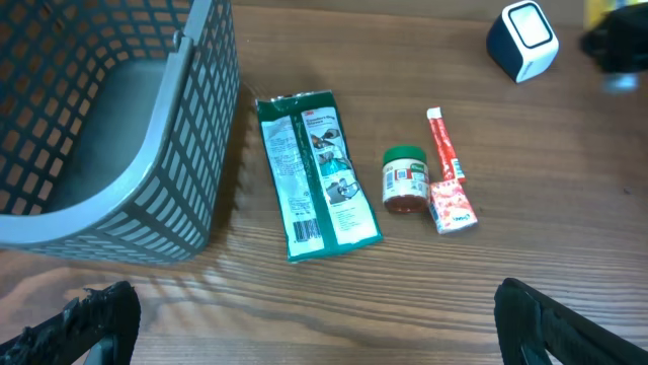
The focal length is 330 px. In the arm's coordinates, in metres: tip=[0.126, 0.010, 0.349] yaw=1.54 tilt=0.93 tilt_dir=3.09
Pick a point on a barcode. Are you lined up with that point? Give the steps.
Barcode: at (307, 228)
Spot straight below the gripper: (316, 339)
Offset right in the picture ≈ -0.015 m
Offset up in the picture ≈ 0.144 m
Picture right, in the arm's axes = (cos(yaw), sin(yaw)) = (cos(1.54), sin(1.54)) = (0.031, 1.000)
Picture up, in the arm's axes = (-sin(yaw), cos(yaw)) = (-1.000, 0.031)
Move = offset right × picture right + offset up × picture up = -0.015 × (0.031, 1.000) + 0.144 × (-1.000, 0.031) = (-0.144, -0.011) m
New position = tip + move = (0.126, 0.010) + (-0.144, -0.011) = (-0.018, -0.001) m
Length of the move = √((-0.144)² + (-0.011)²) = 0.144 m
Lined up (within 0.02 m)? 0.144 ≥ 0.02, so no
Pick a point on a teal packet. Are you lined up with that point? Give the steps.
Teal packet: at (327, 212)
Spot straight below the gripper: (316, 339)
Offset right in the picture ≈ 0.014 m
Offset up in the picture ≈ 0.170 m
Picture right, in the arm's axes = (cos(yaw), sin(yaw)) = (cos(1.54), sin(1.54)) = (0.031, 1.000)
Picture up, in the arm's axes = (-sin(yaw), cos(yaw)) = (-1.000, 0.031)
Move = offset right × picture right + offset up × picture up = 0.014 × (0.031, 1.000) + 0.170 × (-1.000, 0.031) = (-0.170, 0.019) m
New position = tip + move = (0.126, 0.010) + (-0.170, 0.019) = (-0.044, 0.029) m
Length of the move = √((-0.170)² + 0.019²) = 0.171 m
Lined up (within 0.02 m)? 0.171 ≥ 0.02, so no
